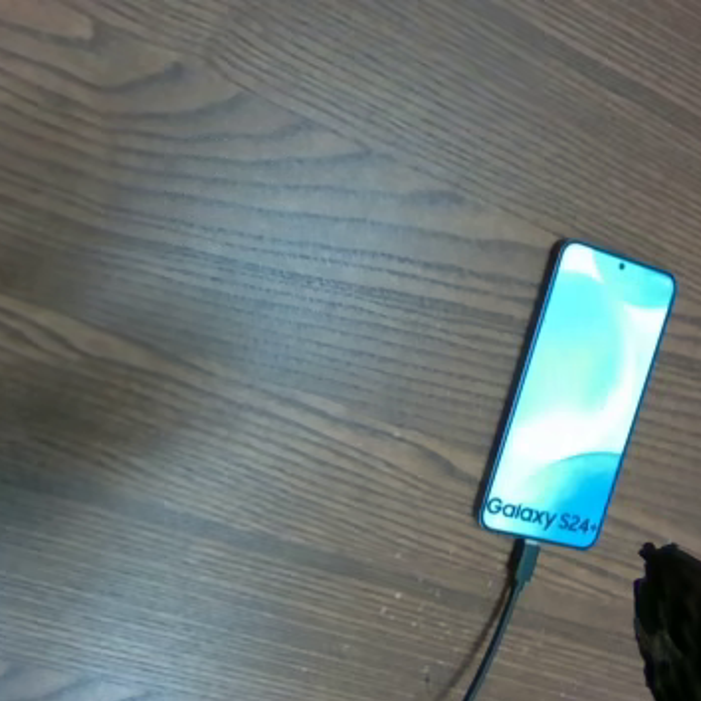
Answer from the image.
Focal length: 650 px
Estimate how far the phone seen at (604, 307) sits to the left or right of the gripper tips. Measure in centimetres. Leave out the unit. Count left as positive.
-16.4

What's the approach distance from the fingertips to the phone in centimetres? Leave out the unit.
24.3

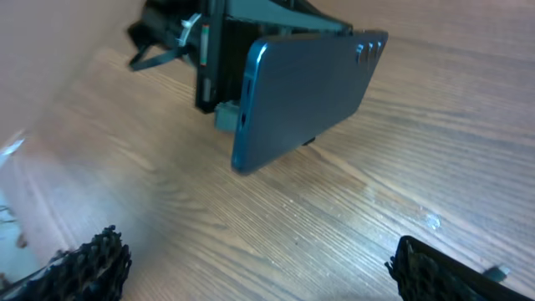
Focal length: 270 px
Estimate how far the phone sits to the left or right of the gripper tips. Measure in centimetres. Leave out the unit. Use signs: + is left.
-2.4

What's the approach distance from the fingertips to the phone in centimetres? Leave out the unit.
8.4

